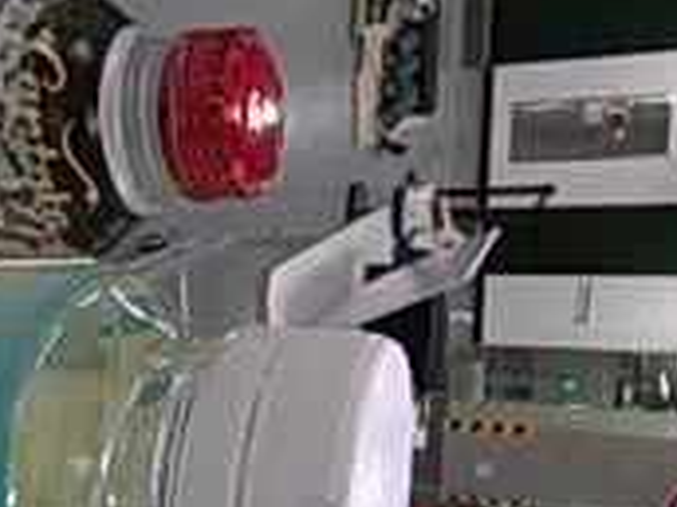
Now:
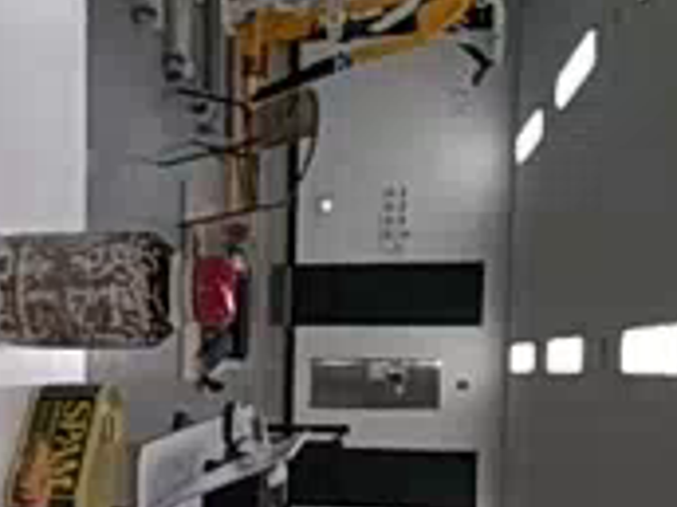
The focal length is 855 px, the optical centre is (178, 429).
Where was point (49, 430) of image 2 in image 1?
out of view
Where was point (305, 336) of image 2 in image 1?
[506, 77]
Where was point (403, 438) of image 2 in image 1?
[620, 192]
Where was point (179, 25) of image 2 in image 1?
out of view
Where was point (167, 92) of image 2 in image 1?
out of view
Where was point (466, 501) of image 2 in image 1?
out of view
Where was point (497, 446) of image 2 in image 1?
out of view
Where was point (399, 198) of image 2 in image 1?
out of view
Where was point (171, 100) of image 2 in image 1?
out of view
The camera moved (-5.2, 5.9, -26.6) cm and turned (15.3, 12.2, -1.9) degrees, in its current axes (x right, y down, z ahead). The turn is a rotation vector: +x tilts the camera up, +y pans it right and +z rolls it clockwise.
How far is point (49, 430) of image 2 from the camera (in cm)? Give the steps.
Match in image 1: out of view, so can't triangulate
Estimated depth ≈ 52.5 cm
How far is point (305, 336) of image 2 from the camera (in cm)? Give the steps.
Match in image 1: (506, 77)
Lens distortion: small
With the camera's turn undone = (506, 77) rotated by (-15.3, -12.2, 1.9) degrees = (302, 342)
Parallax in y = 342 - 336 = 6 px, too small to triangulate
Estimated depth ≈ 892.1 cm
